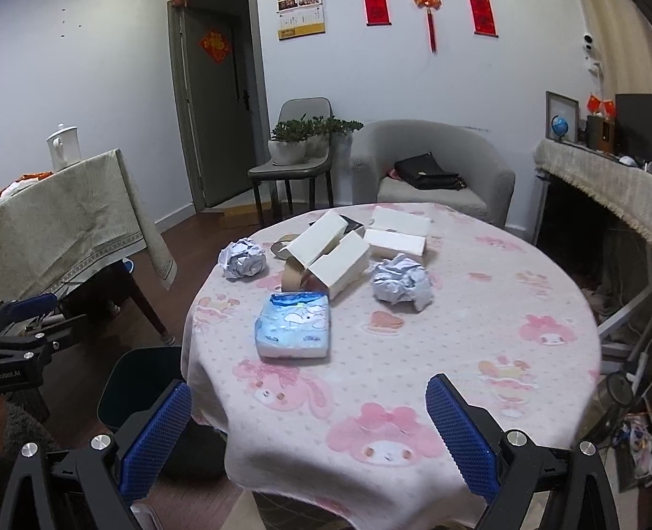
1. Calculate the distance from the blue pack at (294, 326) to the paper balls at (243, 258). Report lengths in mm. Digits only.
125
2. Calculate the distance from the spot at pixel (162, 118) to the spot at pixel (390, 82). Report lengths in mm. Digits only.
1735
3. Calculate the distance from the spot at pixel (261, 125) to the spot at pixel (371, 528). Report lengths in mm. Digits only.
3385
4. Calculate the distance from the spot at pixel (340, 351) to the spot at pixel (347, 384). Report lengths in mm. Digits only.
34
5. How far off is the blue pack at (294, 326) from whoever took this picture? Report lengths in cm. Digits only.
23.4
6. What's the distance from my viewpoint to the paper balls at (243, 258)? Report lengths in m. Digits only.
0.322
